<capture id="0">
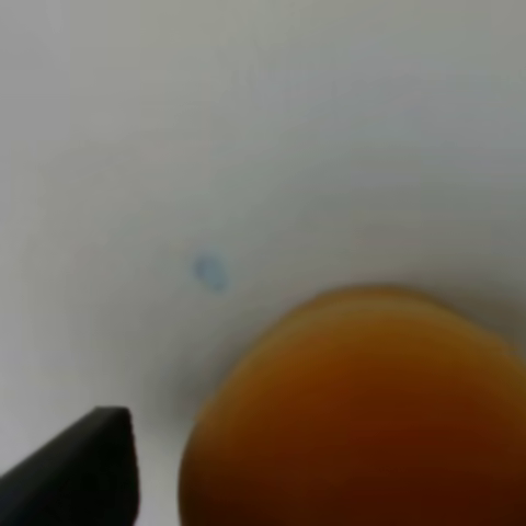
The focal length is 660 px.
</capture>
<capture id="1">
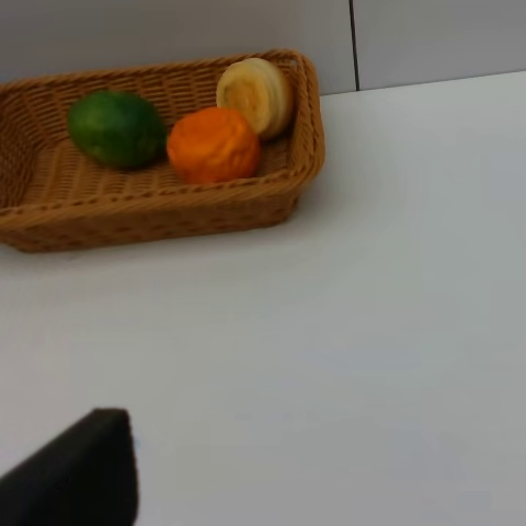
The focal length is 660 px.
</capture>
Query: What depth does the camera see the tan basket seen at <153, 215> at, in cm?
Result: The tan basket seen at <153, 215> sits about 50.5cm away.
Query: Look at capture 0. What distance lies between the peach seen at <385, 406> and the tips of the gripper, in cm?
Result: About 2.8cm straight-line.
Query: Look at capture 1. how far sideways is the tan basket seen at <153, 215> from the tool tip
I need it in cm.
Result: Just about 15.1cm left.
